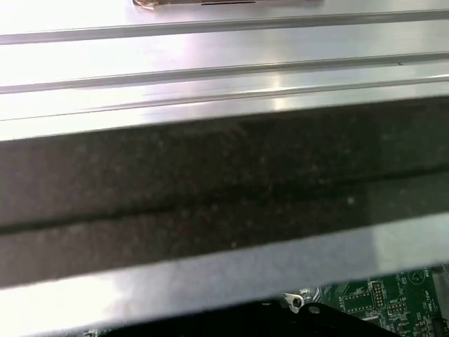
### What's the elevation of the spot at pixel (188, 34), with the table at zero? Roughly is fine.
Approx. 0 cm.

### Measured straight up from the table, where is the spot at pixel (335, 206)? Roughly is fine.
Approx. 18 cm.

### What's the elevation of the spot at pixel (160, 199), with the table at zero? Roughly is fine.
Approx. 18 cm.

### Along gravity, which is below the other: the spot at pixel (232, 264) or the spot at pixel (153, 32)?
The spot at pixel (153, 32).

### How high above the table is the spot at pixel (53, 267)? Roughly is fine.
Approx. 18 cm.

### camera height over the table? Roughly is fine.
Approx. 21 cm.

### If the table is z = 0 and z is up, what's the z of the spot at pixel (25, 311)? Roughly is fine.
Approx. 18 cm.

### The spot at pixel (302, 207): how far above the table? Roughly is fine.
Approx. 18 cm.

